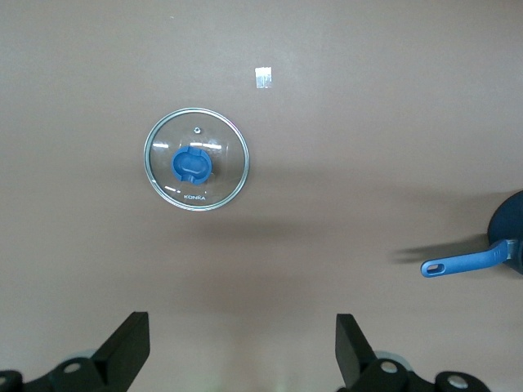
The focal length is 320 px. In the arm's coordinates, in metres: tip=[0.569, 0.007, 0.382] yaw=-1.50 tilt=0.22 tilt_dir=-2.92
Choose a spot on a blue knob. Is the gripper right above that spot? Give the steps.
Blue knob: pixel (191, 165)
Going straight down, the gripper lands at: (249, 167)
Offset right in the picture ≈ -0.086 m
Offset up in the picture ≈ 0.018 m
Picture right, in the arm's axes = (cos(yaw), sin(yaw)) = (cos(-1.50), sin(-1.50)) = (0.071, -0.997)
Picture up, in the arm's axes = (-sin(yaw), cos(yaw)) = (0.997, 0.071)
Move = offset right × picture right + offset up × picture up = -0.086 × (0.071, -0.997) + 0.018 × (0.997, 0.071) = (0.012, 0.087) m
New position = tip + move = (0.569, 0.007) + (0.012, 0.087) = (0.581, 0.094) m
Distance to move = √(0.012² + 0.087²) = 0.088 m
Lined up (within 0.02 m)? 0.088 ≥ 0.02, so no
